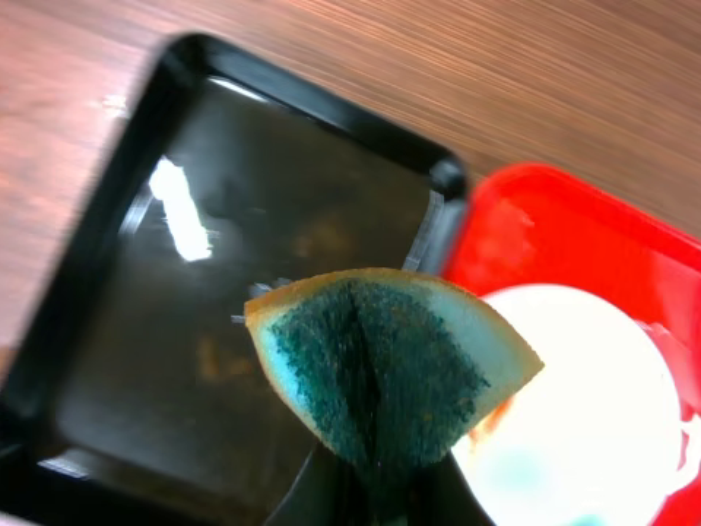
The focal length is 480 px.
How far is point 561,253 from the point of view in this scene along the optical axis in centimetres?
31.0

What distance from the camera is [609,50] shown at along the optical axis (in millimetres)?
317

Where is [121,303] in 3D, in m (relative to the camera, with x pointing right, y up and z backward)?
(-0.136, -0.024, -0.293)

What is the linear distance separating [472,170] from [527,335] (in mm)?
115

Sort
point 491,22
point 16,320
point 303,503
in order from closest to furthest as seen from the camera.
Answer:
point 303,503, point 16,320, point 491,22

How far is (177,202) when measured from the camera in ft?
0.970

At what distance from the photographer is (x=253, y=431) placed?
29.6 centimetres

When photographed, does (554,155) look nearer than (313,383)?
No

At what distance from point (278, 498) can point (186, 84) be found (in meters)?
0.259

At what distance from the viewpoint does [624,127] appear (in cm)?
31.7

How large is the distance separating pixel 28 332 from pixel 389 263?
0.662 ft

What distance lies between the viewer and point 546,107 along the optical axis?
31.4 cm

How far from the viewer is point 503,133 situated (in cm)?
31.2

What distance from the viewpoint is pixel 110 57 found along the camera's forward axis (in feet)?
0.979

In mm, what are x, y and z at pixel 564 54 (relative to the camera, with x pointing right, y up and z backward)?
(147, 144, -316)

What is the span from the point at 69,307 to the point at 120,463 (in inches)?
3.87
